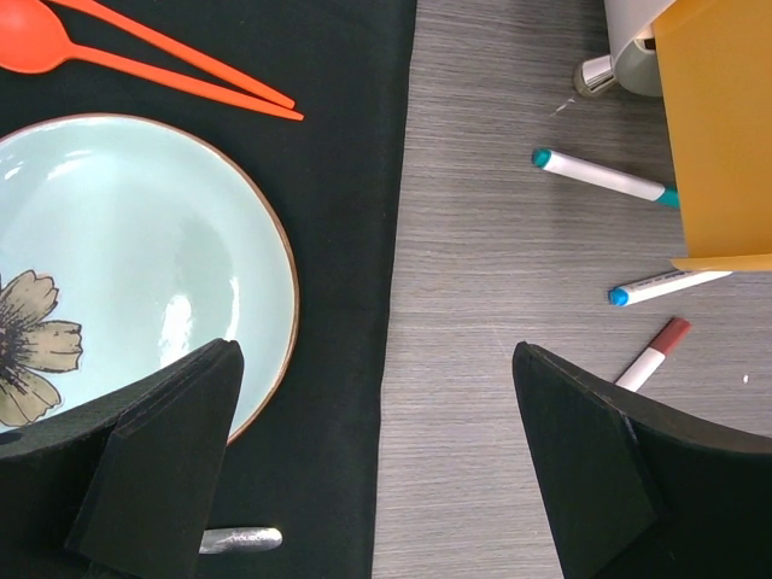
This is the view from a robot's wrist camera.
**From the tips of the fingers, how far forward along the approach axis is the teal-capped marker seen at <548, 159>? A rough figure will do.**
Still 18 cm.

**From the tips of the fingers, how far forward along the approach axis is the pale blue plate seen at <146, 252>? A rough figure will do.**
Still 11 cm.

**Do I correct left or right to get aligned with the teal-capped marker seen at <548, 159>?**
I'd say right.

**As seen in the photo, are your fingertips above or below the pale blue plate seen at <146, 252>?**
The fingertips appear below the pale blue plate seen at <146, 252> in the photo.

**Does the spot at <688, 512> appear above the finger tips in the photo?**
No.

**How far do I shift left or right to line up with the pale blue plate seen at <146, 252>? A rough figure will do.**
Maybe 13 cm left.

